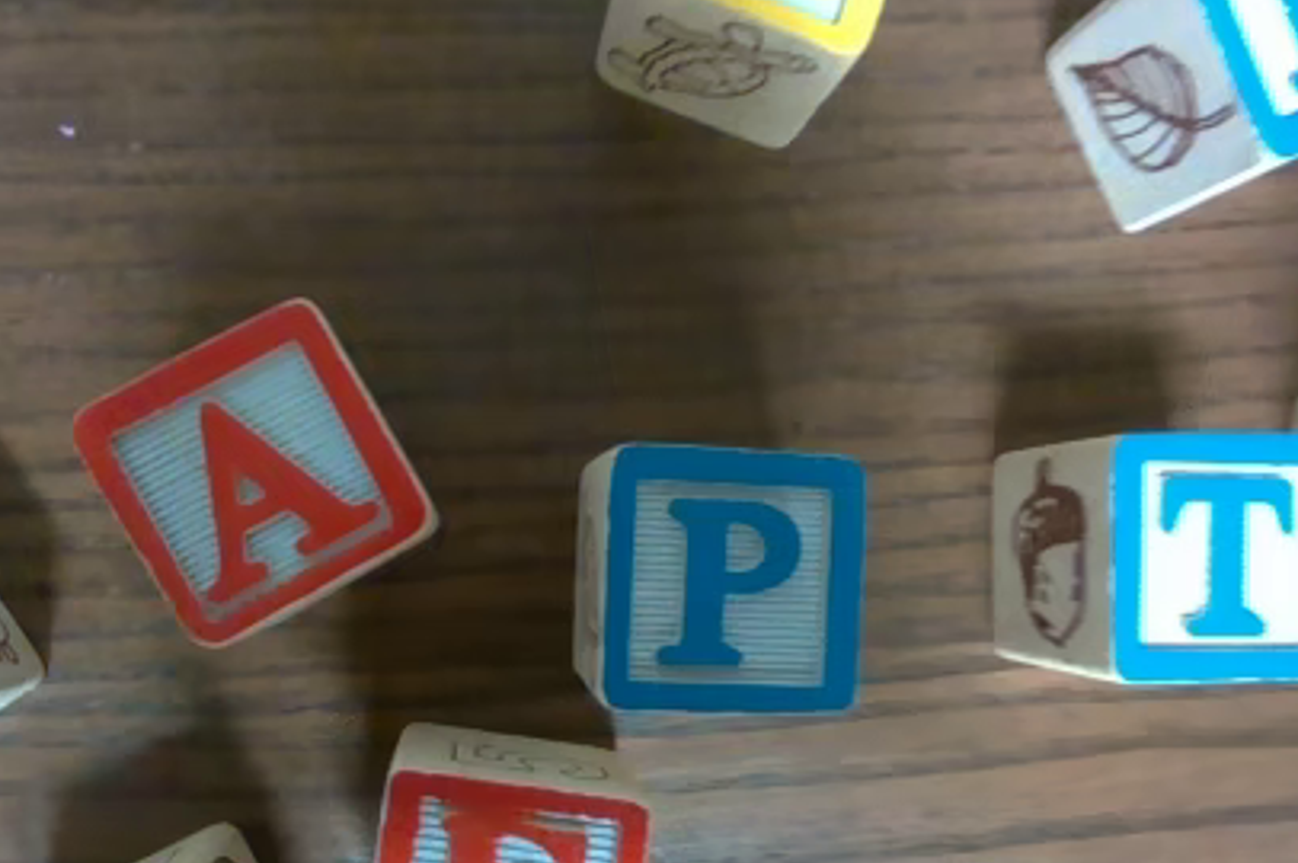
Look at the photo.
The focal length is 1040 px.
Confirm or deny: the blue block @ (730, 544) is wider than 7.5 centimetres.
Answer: no
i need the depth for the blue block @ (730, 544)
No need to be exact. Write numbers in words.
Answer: twelve centimetres
